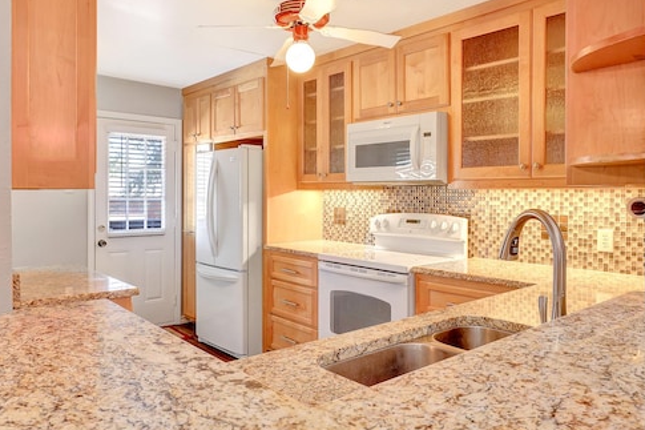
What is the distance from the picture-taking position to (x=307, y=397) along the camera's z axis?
2.87 feet

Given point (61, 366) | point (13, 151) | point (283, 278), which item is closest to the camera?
point (61, 366)

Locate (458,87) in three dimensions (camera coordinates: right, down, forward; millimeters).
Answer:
(766, -726, 2828)

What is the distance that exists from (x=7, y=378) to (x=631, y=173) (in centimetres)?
202

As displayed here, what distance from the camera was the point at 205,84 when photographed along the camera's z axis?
433 cm

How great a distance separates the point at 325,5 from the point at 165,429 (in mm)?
1885

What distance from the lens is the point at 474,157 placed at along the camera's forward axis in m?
2.80

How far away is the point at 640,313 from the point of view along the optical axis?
116cm

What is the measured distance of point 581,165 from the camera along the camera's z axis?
181 centimetres

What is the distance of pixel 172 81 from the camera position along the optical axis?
4369mm

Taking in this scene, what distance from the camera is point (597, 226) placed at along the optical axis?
2568 millimetres

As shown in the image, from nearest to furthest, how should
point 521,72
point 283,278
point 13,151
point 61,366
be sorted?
1. point 61,366
2. point 13,151
3. point 521,72
4. point 283,278

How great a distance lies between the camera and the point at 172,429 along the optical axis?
53 cm

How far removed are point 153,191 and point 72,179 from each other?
112 inches

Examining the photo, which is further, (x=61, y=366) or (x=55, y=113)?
(x=55, y=113)

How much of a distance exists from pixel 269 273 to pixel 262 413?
10.2 feet

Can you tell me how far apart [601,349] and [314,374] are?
0.52 metres

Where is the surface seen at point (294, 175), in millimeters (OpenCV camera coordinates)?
(-225, -315, 3855)

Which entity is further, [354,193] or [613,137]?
[354,193]

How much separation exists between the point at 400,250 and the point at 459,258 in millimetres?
453

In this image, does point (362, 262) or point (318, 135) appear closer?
point (362, 262)

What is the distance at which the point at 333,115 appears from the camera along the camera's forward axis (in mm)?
3577

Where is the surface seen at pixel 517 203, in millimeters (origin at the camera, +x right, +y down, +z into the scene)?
(1109, -69, 2862)
